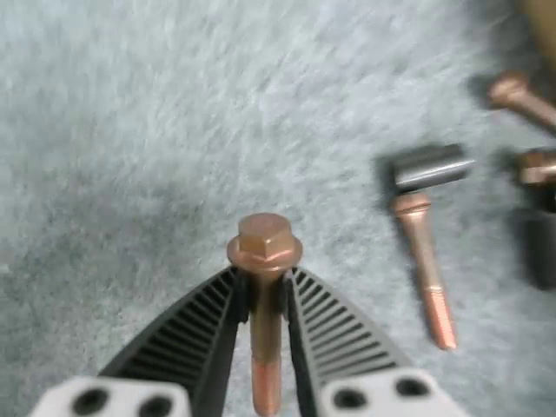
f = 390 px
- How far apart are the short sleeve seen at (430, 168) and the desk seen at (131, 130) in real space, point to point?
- 0.161 meters
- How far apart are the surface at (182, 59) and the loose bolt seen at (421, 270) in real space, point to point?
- 0.173 meters
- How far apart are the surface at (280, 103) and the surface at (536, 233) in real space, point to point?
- 0.140 meters
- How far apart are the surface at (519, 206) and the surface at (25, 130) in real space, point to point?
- 0.272 meters
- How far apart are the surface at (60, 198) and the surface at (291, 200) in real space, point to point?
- 0.130 meters
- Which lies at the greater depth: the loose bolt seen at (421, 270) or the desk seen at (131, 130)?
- The desk
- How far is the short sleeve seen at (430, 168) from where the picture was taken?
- 0.185 meters
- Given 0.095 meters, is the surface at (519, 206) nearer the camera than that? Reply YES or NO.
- NO
